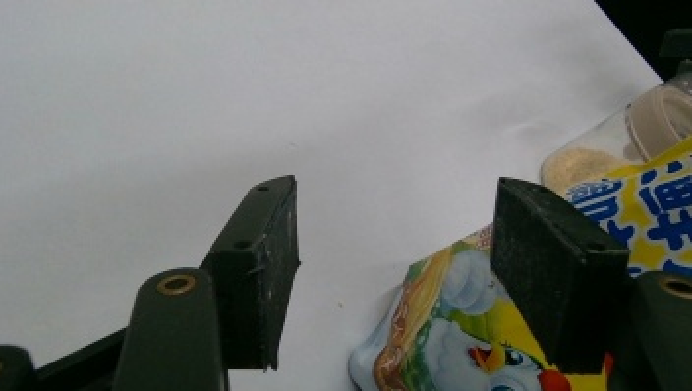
<question>So how far is the spot at (71, 195) from the pouch at pixel (685, 224)?</question>
<answer>9.1 inches or so.</answer>
<question>Tell me whether the spot at (71, 195) is closer to the camera than the spot at (525, 207). Answer yes or no.</question>
<answer>no</answer>
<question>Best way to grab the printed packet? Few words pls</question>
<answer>Pinch an edge gently, don't crush it.</answer>
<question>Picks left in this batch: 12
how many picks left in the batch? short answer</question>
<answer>12 picks</answer>
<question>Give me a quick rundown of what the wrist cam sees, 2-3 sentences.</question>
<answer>Two dark gripper jaws are open over a white surface. At the lower right, partly behind the right jaw, is a colorful printed packet with yellow areas, blue lettering and a cartoon bird. Behind it at the right edge is a clear container with a beige lid and some tan contents.</answer>
<question>Find the difference in distance from the camera, the spot at (689, 44) versus the spot at (272, 380).</question>
<answer>8.1 inches more distance.</answer>
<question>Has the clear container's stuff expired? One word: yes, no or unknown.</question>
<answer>Unknown</answer>
<question>What is the distance between the camera and the pouch at pixel (685, 224)?</question>
<answer>4.8 inches, roughly.</answer>
